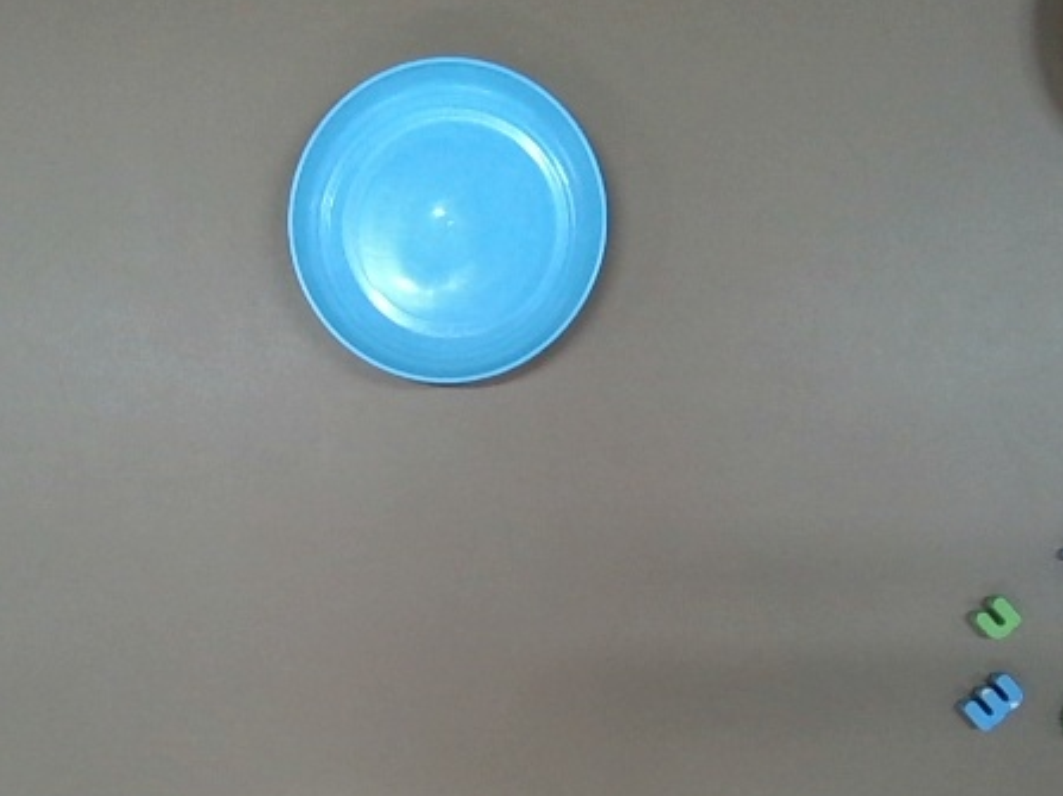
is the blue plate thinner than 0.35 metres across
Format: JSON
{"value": true}

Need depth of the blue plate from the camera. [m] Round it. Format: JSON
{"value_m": 0.59}

